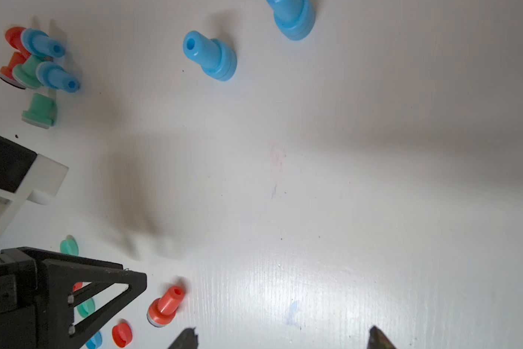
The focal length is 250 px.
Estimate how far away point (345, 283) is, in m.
0.190
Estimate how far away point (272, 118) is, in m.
0.196
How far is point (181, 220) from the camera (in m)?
0.245
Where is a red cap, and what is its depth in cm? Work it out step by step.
Position in the image: (162, 308)
Edge pixels: (150, 322), (183, 289)
Apparent size = sqrt((183 - 150)^2 + (322 - 289)^2) = 47 px
Real size: about 4.6 cm
Distance = focal length * real size / apparent size = 250 * 4.6 / 47 = 24.5 cm
